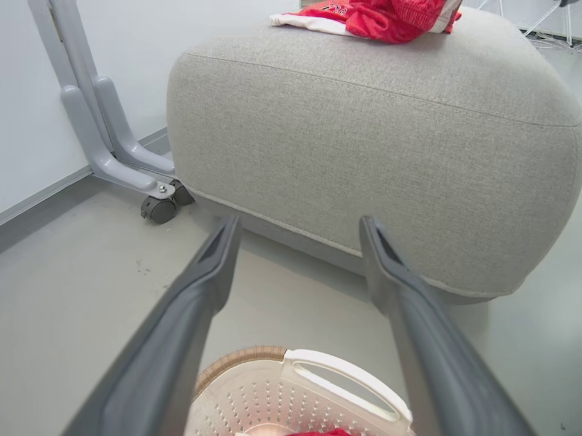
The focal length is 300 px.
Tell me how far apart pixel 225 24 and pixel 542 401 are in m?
1.05

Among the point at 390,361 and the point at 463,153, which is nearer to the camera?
the point at 463,153

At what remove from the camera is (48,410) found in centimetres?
34.7

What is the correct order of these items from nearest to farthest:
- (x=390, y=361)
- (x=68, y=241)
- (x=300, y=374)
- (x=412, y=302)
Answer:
(x=412, y=302)
(x=300, y=374)
(x=390, y=361)
(x=68, y=241)

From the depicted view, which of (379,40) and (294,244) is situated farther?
(294,244)

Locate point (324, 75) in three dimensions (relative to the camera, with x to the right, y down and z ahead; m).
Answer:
(0.038, -0.160, 0.330)

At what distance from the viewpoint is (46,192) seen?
0.54 meters

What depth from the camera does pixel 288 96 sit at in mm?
342

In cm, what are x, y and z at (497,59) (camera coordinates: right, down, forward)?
(23.4, -17.9, 32.3)

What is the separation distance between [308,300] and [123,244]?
353 millimetres

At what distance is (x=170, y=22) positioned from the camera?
2.177 feet

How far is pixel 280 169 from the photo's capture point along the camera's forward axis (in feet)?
1.26

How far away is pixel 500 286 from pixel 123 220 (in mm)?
639

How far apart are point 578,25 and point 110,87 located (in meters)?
3.83

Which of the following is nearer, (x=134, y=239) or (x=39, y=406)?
(x=39, y=406)

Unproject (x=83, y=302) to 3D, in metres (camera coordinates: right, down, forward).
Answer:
(-0.320, 0.131, 0.456)

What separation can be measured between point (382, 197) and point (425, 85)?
125 millimetres

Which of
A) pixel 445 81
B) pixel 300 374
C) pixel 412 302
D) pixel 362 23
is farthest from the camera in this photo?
pixel 362 23

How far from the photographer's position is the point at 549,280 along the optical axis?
1.771 feet

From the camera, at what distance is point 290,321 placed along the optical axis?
454 millimetres

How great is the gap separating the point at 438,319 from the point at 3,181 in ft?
2.16

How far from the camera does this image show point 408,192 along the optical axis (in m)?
0.33

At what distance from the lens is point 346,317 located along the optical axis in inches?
18.37
